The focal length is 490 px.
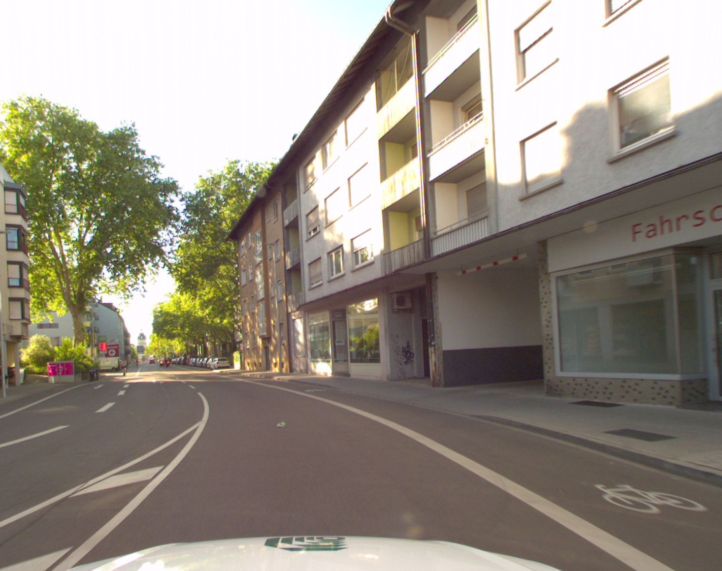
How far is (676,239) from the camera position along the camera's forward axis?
32.5ft

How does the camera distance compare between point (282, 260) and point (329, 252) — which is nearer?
point (329, 252)

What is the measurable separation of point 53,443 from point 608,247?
11.5m

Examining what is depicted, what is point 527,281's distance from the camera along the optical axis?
18.3 m

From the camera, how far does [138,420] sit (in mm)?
10274

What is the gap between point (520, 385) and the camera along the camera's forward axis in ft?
48.3

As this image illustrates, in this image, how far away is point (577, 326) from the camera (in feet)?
41.4

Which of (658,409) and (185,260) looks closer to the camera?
(658,409)

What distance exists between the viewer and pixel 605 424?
826 cm

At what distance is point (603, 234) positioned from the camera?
11246 mm

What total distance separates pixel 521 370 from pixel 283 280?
19.5 metres

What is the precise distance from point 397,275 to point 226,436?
35.6 feet

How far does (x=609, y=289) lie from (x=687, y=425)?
5.90 m

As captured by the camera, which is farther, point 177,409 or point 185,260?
point 185,260

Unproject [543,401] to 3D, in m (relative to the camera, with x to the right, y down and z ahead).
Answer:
(3.87, 2.50, 11.04)

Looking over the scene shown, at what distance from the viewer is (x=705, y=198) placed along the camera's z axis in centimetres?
949

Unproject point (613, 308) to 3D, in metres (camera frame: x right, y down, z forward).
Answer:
(6.15, 0.65, 13.17)

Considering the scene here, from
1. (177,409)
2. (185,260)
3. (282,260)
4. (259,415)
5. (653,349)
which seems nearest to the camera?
(259,415)

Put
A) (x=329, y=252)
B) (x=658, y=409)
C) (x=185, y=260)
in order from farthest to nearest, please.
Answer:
(x=185, y=260), (x=329, y=252), (x=658, y=409)

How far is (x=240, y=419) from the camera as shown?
10.2 metres

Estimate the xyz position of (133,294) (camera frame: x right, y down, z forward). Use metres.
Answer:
(-29.20, 1.04, 60.06)

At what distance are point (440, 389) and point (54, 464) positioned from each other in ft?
36.4

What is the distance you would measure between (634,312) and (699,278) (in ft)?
11.1
